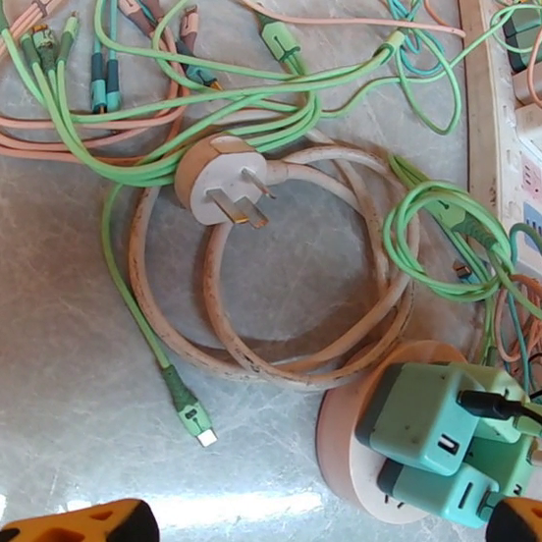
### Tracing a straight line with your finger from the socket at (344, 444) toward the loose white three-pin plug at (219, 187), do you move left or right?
Left

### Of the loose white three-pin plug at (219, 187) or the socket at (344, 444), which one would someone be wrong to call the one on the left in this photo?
The socket

